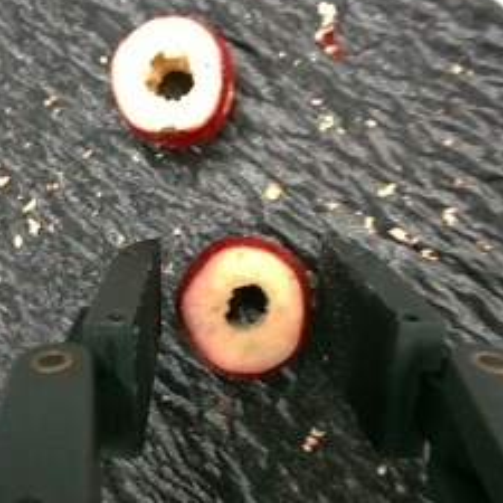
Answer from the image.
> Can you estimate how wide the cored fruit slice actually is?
Probably around 28 millimetres.
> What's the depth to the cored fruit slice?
107 millimetres from the camera.
